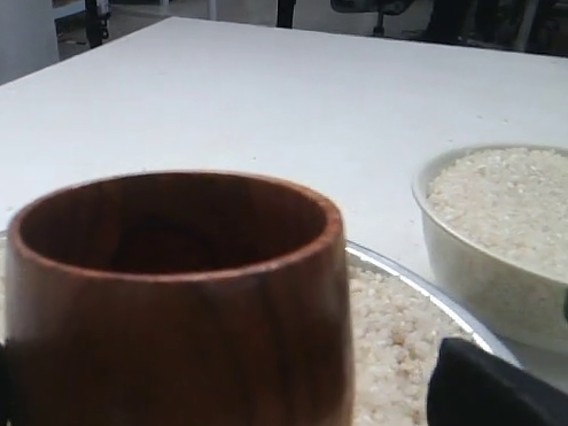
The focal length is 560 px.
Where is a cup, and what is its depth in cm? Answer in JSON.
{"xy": [179, 356], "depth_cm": 9.0}
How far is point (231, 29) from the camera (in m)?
0.713
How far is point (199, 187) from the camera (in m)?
0.140
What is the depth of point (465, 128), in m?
0.447
